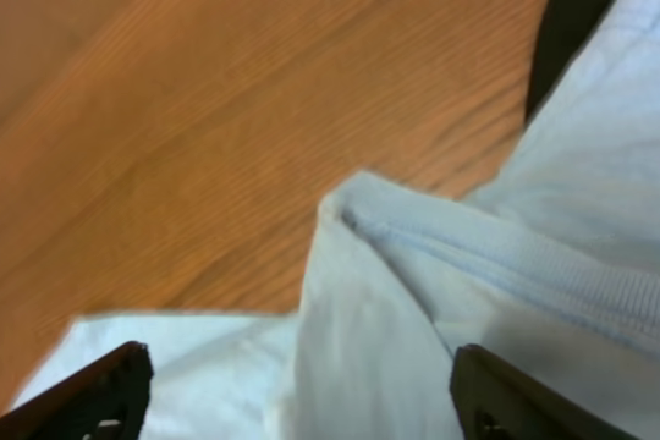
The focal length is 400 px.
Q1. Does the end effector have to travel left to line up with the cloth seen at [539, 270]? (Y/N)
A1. N

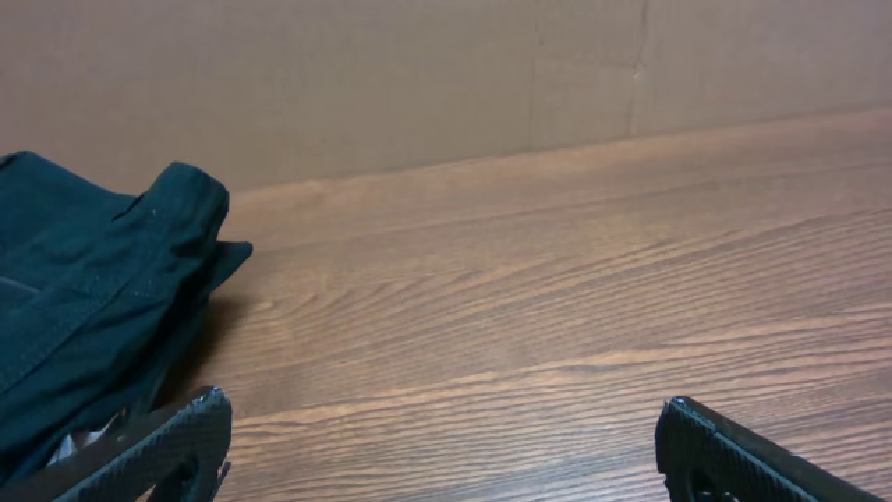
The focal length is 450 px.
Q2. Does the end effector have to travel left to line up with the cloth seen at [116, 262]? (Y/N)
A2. Y

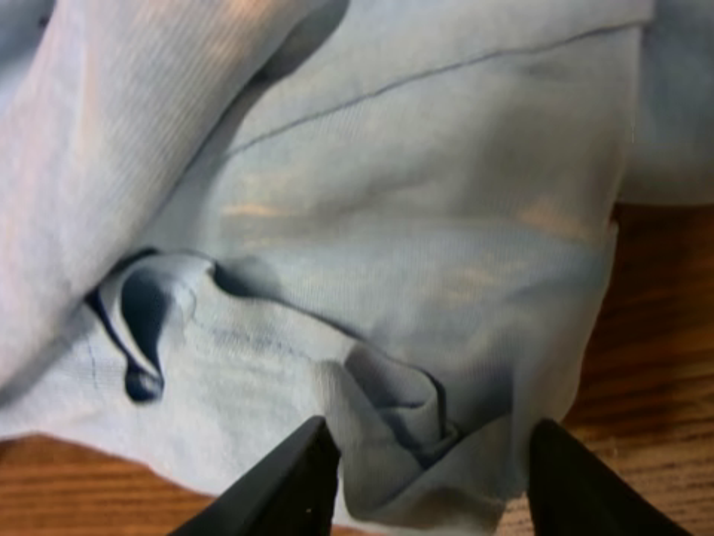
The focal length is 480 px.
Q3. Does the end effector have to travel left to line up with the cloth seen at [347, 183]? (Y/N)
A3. Y

